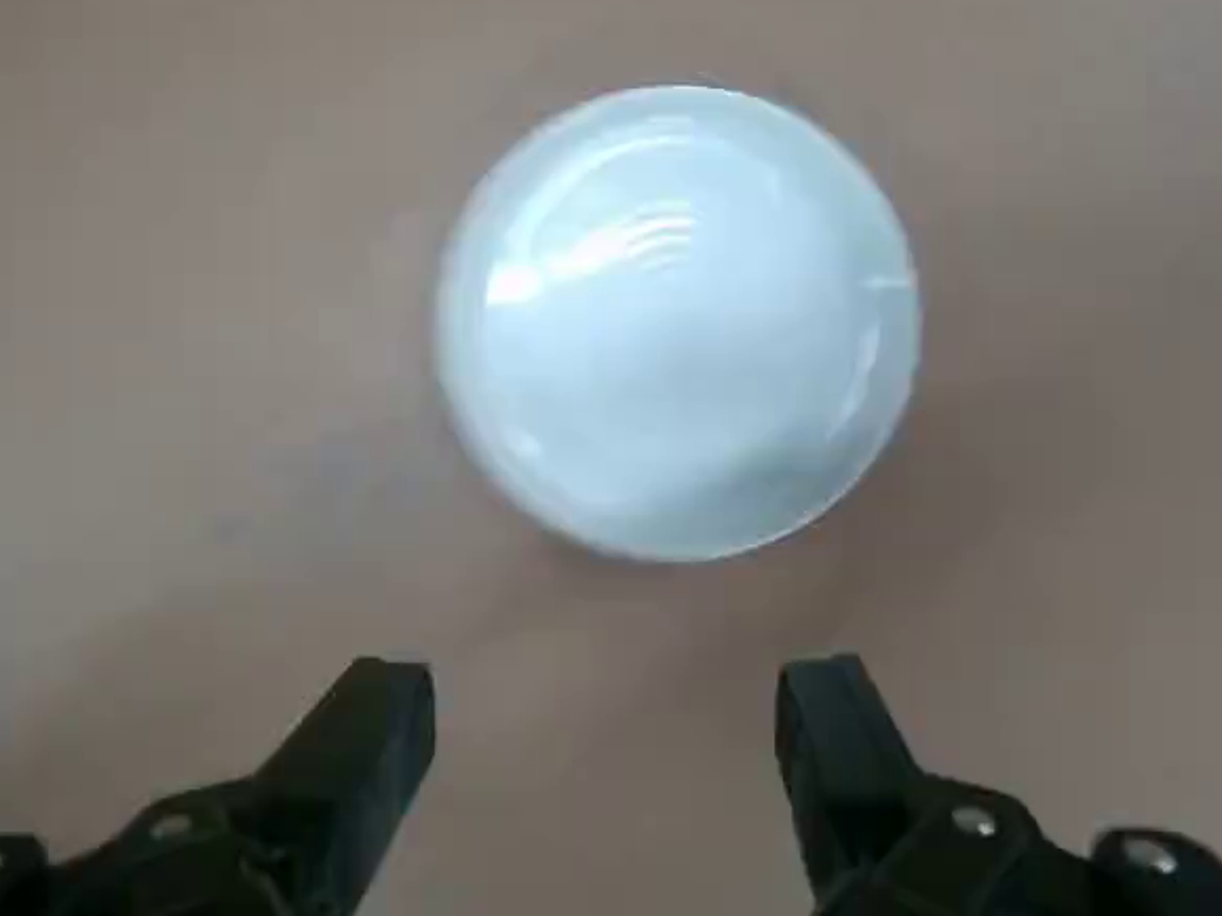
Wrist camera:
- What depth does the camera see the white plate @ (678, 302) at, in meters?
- roughly 0.332 m
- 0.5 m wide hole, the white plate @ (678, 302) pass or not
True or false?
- true
